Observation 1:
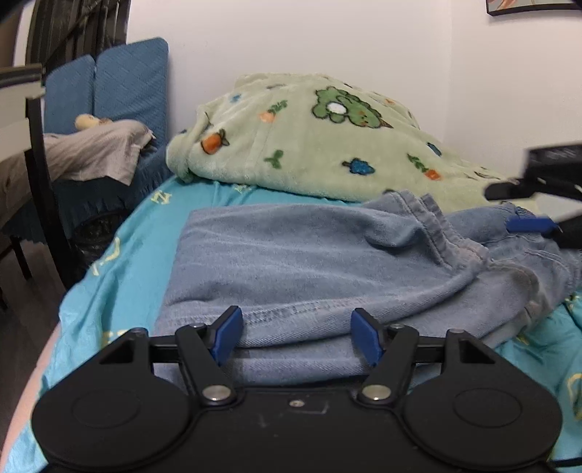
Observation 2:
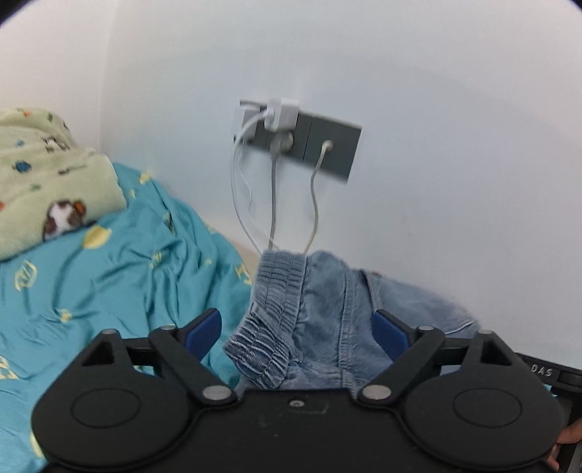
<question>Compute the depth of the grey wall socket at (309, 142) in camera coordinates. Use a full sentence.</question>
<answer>The z-distance from the camera to the grey wall socket at (309, 142) is 38.2 cm.</answer>
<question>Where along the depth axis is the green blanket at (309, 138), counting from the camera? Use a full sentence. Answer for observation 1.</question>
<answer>The range from the camera to the green blanket at (309, 138) is 48.8 cm.</answer>
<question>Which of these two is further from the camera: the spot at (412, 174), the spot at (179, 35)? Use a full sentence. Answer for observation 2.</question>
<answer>Of the spot at (412, 174) and the spot at (179, 35), the more remote from the camera is the spot at (179, 35).</answer>
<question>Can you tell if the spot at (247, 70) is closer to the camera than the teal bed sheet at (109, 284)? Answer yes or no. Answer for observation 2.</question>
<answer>No.</answer>
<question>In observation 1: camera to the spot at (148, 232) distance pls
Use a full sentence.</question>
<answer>From the look of it, the spot at (148, 232) is 34.7 cm from the camera.</answer>
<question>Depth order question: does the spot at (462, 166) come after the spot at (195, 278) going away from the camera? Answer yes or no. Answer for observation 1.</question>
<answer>Yes.</answer>
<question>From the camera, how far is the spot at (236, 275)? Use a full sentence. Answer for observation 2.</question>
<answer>The camera's distance to the spot at (236, 275) comes out to 34.4 cm.</answer>
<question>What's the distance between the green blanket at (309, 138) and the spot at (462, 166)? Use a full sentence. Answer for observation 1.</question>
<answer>The distance of the green blanket at (309, 138) from the spot at (462, 166) is about 42.1 cm.</answer>
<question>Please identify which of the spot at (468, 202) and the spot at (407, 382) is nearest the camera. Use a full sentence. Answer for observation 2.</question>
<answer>Comparing the spot at (468, 202) with the spot at (407, 382), the nearer to the camera is the spot at (407, 382).</answer>
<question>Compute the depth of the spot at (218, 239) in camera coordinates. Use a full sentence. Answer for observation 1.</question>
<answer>The camera is separated from the spot at (218, 239) by 22.8 cm.</answer>
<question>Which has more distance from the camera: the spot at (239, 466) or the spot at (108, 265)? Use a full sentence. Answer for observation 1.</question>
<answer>Comparing the spot at (108, 265) with the spot at (239, 466), the object at greater depth is the spot at (108, 265).</answer>
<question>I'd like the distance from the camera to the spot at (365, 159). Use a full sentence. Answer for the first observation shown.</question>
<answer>The spot at (365, 159) has a depth from the camera of 47.7 cm.</answer>
